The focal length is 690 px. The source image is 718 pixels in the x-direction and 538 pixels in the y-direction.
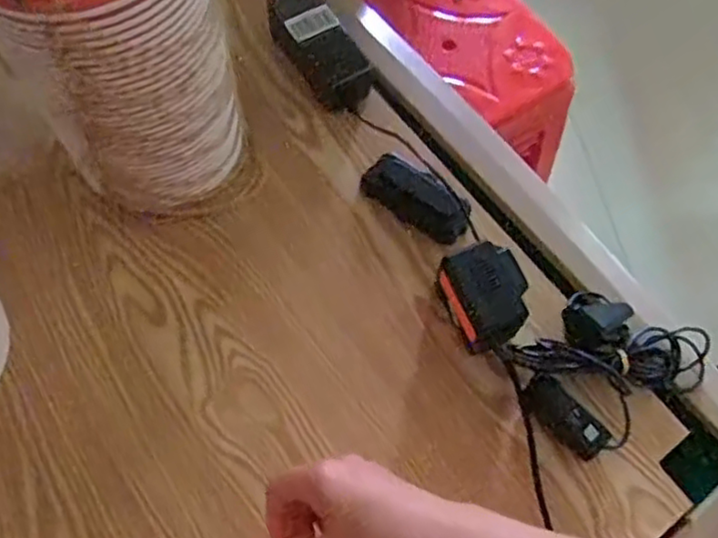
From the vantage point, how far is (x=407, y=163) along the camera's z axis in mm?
688

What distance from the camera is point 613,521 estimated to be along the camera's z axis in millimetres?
566

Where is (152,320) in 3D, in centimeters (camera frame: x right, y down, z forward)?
(-18.5, 4.6, 61.5)

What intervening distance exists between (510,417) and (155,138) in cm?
37.9

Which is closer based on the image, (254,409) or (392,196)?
(254,409)

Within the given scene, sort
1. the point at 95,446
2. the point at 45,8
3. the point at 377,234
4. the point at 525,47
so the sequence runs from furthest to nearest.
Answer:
the point at 525,47
the point at 377,234
the point at 95,446
the point at 45,8

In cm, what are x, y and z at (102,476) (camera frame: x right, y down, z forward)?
(-21.1, 17.1, 56.3)

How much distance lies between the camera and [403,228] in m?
0.671

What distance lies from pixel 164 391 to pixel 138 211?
0.580ft

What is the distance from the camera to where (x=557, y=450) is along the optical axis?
585 mm

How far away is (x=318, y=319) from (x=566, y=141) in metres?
1.262

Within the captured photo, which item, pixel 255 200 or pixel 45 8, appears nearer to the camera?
pixel 45 8

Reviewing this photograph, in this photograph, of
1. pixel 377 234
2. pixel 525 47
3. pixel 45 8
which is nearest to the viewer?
pixel 45 8

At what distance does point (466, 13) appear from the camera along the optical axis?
101.1 cm

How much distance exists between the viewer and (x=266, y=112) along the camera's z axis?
2.333 feet

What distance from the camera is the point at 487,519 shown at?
15.45 inches

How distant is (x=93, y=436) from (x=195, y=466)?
0.091 m

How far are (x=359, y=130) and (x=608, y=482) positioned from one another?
1.325 ft

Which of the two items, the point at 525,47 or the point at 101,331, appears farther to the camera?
the point at 525,47

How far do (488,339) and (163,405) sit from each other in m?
0.284

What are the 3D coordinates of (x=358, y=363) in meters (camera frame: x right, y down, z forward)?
(-0.001, 0.085, 0.618)

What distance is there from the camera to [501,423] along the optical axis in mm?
591

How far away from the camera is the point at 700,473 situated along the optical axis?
587 mm
